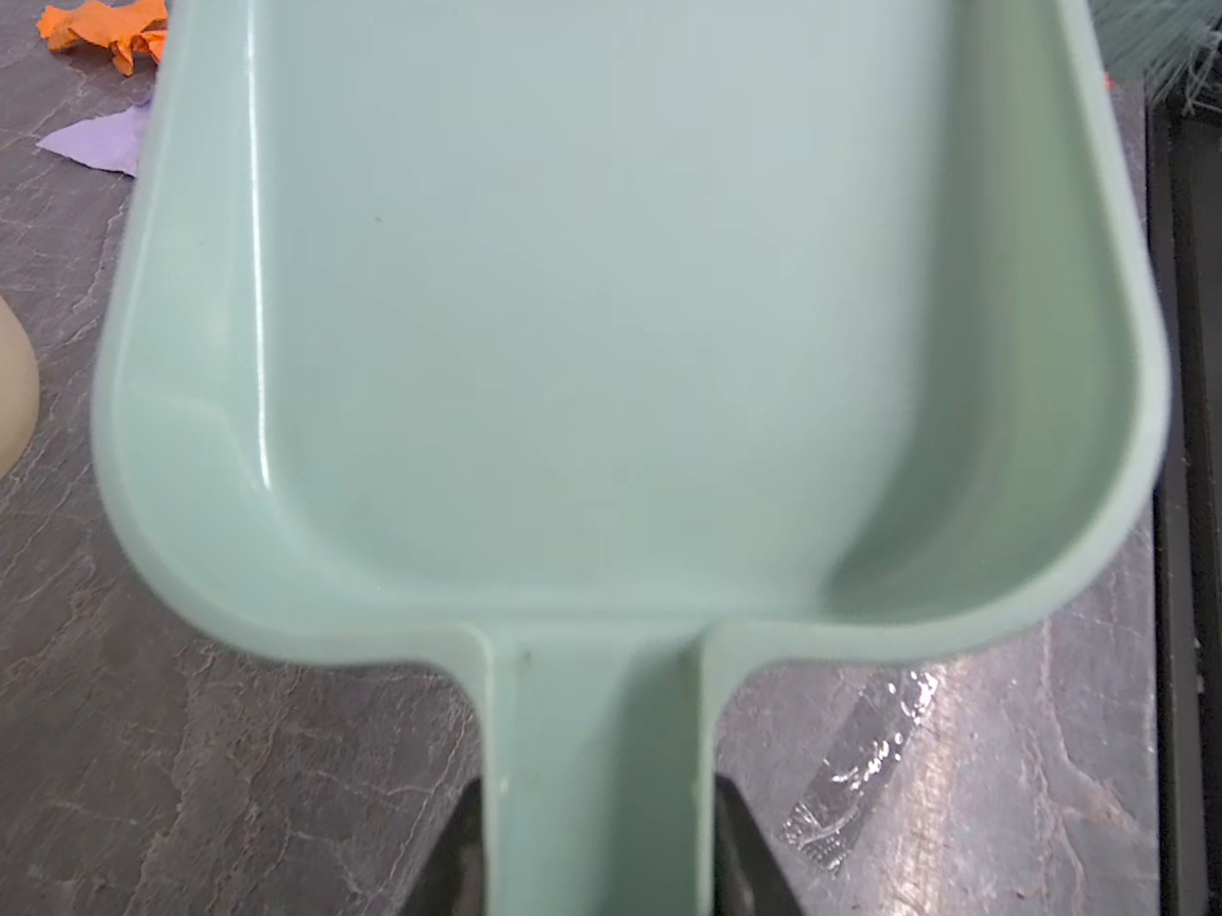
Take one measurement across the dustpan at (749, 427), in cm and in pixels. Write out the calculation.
True size ≈ 13.0 cm
Endpoints: (97, 473), (1167, 398)
Size in pixels = √((1167 − 97)² + (473 − 398)²) = 1073 px
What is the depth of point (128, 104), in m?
0.367
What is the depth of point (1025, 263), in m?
0.109
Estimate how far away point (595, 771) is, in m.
0.077
